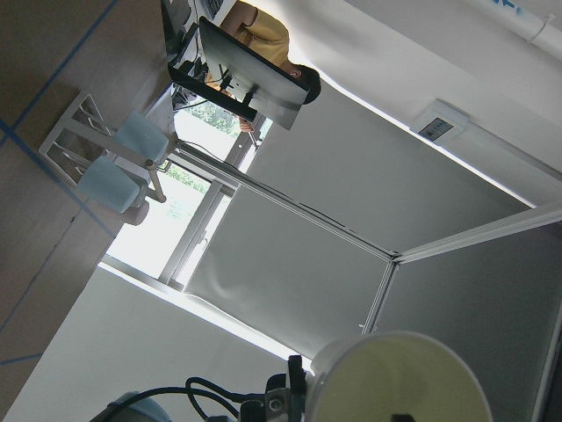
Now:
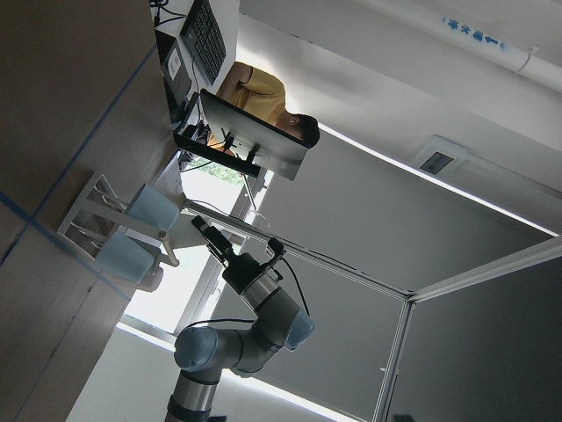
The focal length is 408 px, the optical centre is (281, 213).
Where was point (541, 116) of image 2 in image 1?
[547, 88]
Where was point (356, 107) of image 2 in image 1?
[361, 63]
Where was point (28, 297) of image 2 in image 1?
[7, 216]
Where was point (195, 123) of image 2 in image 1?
[192, 59]
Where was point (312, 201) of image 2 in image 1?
[306, 158]
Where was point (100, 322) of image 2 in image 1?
[83, 255]
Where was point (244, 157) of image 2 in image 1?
[240, 99]
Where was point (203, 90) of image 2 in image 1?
[202, 19]
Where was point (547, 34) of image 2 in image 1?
out of view
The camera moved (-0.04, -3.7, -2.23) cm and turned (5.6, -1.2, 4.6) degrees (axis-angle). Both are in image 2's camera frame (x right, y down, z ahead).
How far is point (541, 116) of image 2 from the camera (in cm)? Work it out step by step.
Match in image 1: (547, 88)
Lens distortion: small
Without the rotation = (547, 88) rotated by (-5.6, 1.2, -4.6) degrees = (543, 108)
Disparity in y = 108 - 116 = -8 px, too small to triangulate
Estimated depth ≈ 228.1 cm
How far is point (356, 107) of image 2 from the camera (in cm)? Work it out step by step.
Match in image 1: (361, 63)
Lens distortion: small
Without the rotation = (361, 63) rotated by (-5.6, 1.2, -4.6) degrees = (357, 100)
Disparity in y = 100 - 107 = -7 px, too small to triangulate
Estimated depth ≈ 263.6 cm
